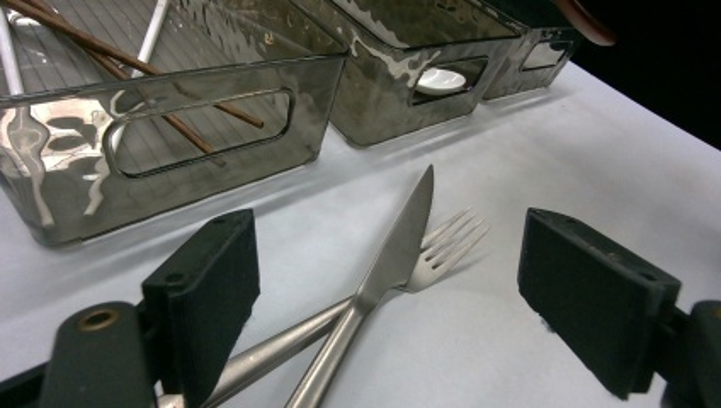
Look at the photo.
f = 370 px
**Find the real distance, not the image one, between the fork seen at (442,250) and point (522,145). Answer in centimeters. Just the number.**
17.1

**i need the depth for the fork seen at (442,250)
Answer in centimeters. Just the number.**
22.0

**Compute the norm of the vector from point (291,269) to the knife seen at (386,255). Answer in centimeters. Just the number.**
4.9

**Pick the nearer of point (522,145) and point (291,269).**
point (291,269)

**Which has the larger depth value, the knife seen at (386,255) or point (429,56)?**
point (429,56)

